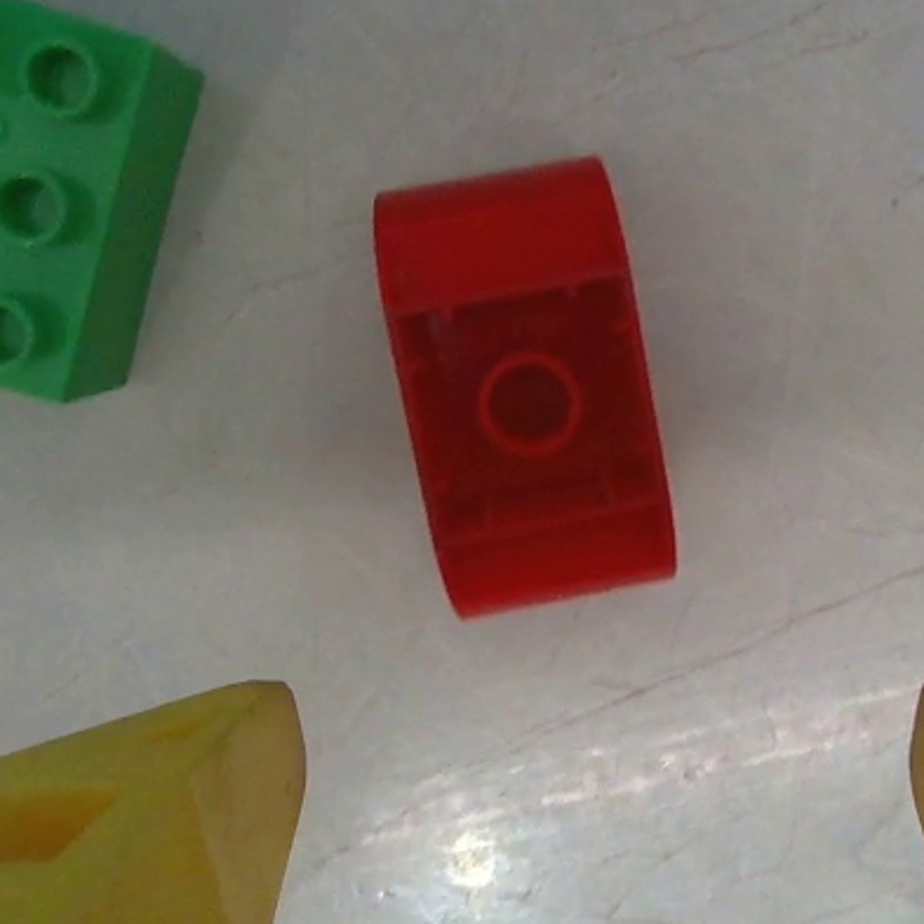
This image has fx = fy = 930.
### In a pixel editor, which arrow, left or right, would you hold to drag a marker placed on the green block near (24,130) over to the red lego near (504,273)?
right

### A sideways reach starts at the red lego near (504,273) and ends at the green block near (24,130). Which image direction is that, right or left?
left

